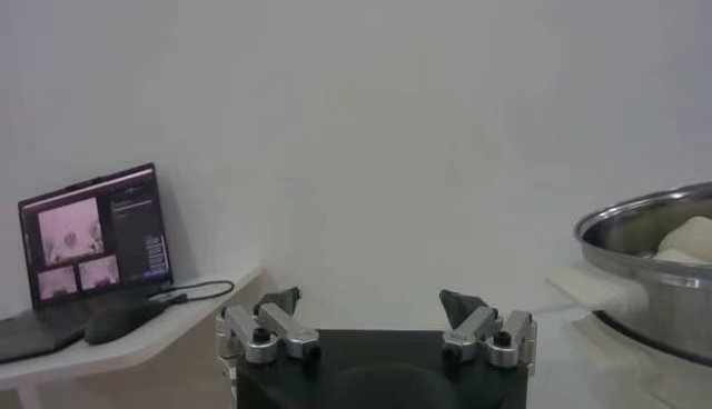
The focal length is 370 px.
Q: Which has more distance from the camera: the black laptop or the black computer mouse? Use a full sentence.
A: Between the black computer mouse and the black laptop, the one lying at greater depth is the black laptop.
